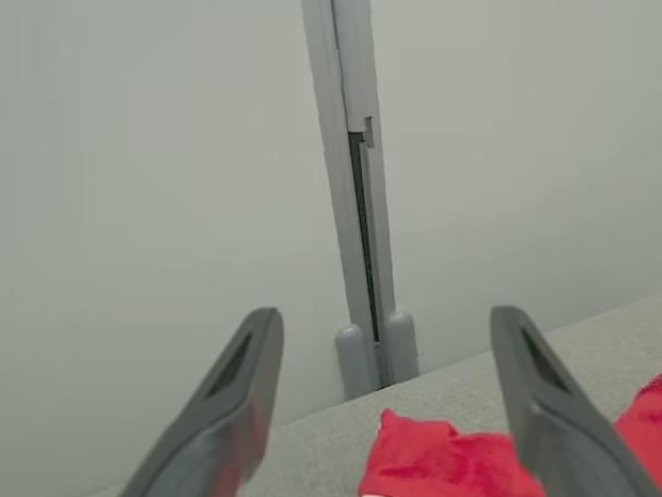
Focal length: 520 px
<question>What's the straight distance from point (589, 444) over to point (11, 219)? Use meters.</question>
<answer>0.579 m.</answer>
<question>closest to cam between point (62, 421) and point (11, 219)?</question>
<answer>Point (11, 219).</answer>
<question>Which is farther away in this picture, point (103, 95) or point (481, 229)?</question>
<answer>Point (481, 229).</answer>
